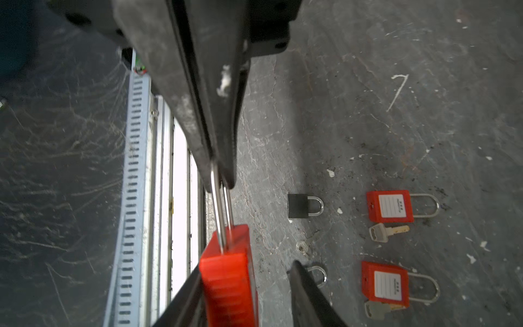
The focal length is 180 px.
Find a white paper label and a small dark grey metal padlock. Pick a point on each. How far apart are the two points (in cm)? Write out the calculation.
White paper label: at (387, 282), depth ~ 22.5 cm
Small dark grey metal padlock: at (298, 200), depth ~ 26.2 cm
Difference across the image ~ 13.2 cm
Depth difference = 26.2 - 22.5 = 3.7 cm
Straight-line distance = sqrt(difference across the image**2 + depth difference**2) = sqrt(13.2**2 + 3.7**2) = 13.7 cm
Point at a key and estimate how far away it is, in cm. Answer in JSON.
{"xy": [380, 232], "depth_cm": 25.2}
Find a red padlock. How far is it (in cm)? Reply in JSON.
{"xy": [389, 205], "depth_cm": 24.1}
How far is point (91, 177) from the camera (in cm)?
31.0
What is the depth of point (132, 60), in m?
0.35
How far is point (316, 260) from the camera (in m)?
0.26
